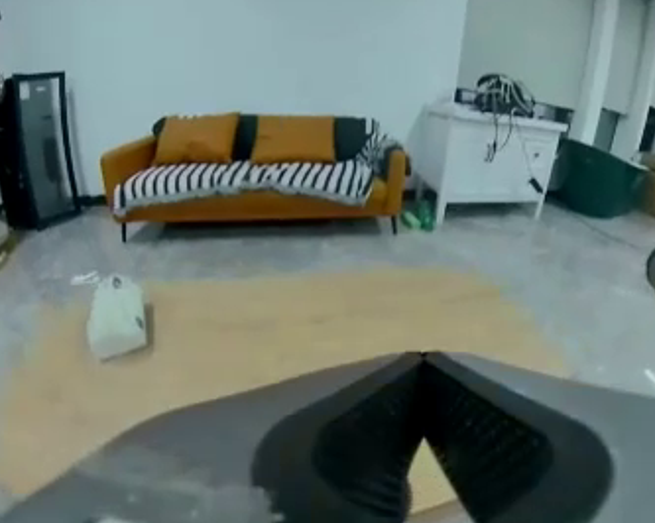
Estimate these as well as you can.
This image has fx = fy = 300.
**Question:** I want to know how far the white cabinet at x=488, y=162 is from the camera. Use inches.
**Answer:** 65.1 in.

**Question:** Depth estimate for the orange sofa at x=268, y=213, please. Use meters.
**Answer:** 1.634 m.

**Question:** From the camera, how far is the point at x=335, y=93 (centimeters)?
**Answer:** 183.3 cm.

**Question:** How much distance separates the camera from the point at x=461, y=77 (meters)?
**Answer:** 1.811 m.

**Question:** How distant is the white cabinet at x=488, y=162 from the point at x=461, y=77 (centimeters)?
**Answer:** 78.6 cm.

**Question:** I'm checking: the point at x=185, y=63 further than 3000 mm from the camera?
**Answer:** No.

